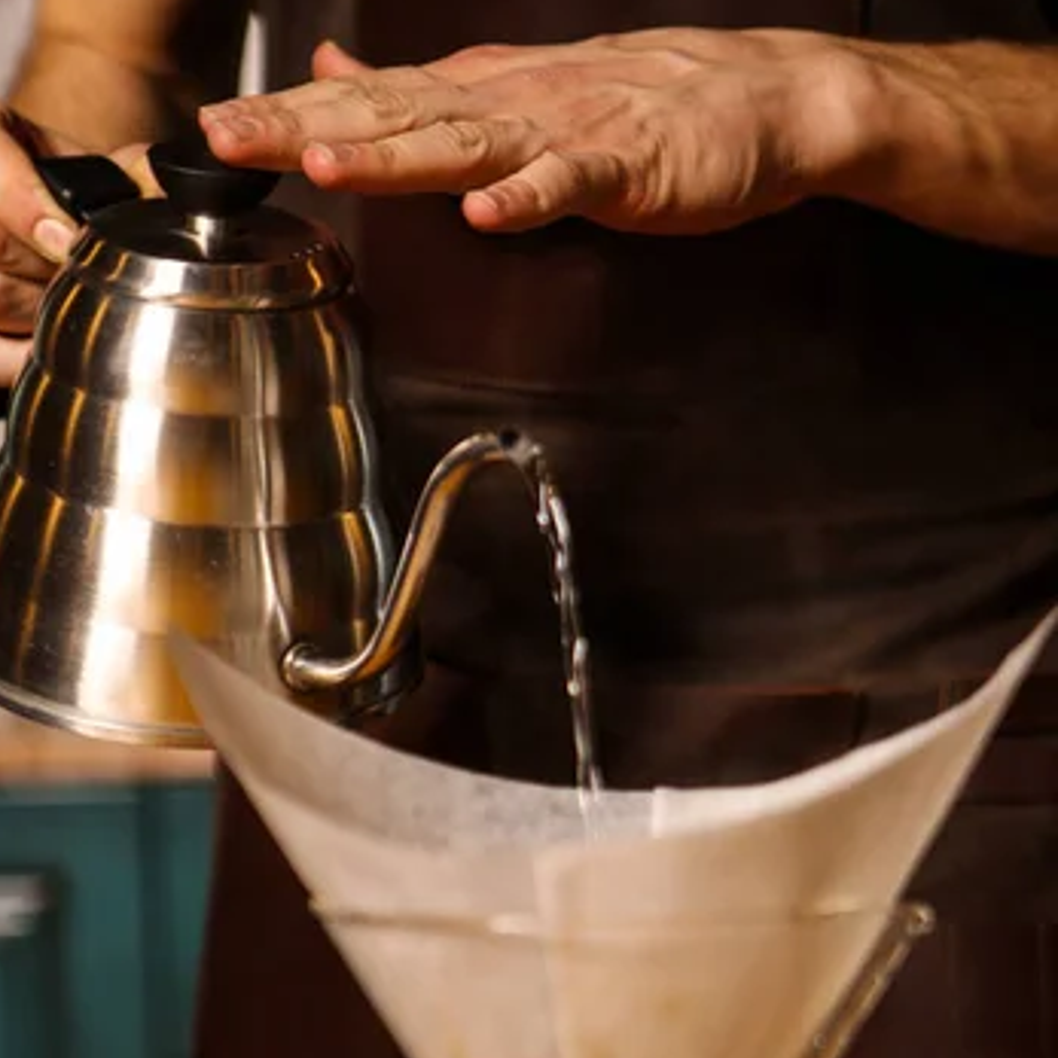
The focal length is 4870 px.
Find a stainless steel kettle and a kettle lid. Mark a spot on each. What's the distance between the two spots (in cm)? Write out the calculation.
Stainless steel kettle: pixel (193, 471), depth ≈ 142.8 cm
Kettle lid: pixel (211, 239), depth ≈ 142.8 cm
Gap across the image ≈ 6.8 cm
Depth gap = 142.8 - 142.8 = 0.0 cm
Total distance = sqrt(gap across the image^2 + depth gap^2) = sqrt(6.8^2 + 0.0^2) = 6.8 cm
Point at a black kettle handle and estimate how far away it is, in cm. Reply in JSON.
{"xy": [80, 205], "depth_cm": 150.5}
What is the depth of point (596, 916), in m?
1.180
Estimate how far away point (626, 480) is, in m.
1.712
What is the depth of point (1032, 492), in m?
1.725
